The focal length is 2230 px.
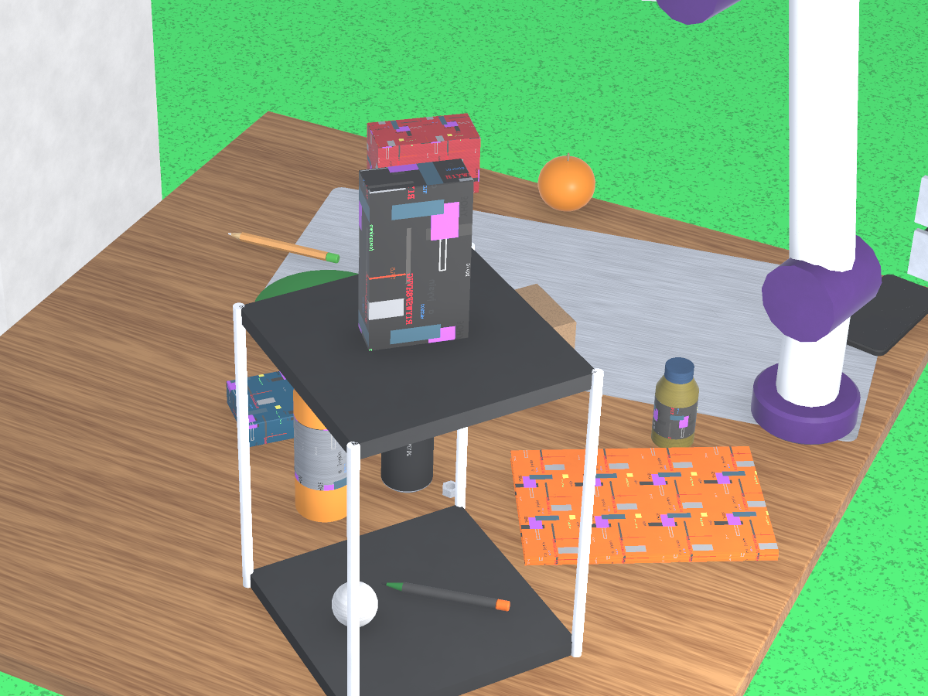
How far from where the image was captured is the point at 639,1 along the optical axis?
524.7 centimetres

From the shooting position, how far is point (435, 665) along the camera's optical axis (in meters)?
2.030

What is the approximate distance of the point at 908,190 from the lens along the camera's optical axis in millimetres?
4558

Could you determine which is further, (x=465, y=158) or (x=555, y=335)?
(x=465, y=158)

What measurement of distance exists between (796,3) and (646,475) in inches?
19.74

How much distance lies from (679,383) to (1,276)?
1.805 metres

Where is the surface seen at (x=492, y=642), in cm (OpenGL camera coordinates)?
(2.6, -27.2, -205.8)

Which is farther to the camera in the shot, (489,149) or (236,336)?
(489,149)

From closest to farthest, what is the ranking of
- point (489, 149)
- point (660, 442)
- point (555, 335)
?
point (555, 335) < point (660, 442) < point (489, 149)

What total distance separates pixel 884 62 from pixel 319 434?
3154 mm

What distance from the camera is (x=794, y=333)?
2285 mm

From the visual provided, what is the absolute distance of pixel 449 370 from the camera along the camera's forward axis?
188.7cm

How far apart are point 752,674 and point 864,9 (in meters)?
3.416

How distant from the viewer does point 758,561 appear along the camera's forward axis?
218.9 centimetres

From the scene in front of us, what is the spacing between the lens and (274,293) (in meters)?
2.524

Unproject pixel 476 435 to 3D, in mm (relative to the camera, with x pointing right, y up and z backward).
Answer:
(13, -92, -2346)

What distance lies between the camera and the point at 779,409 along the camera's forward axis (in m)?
2.337
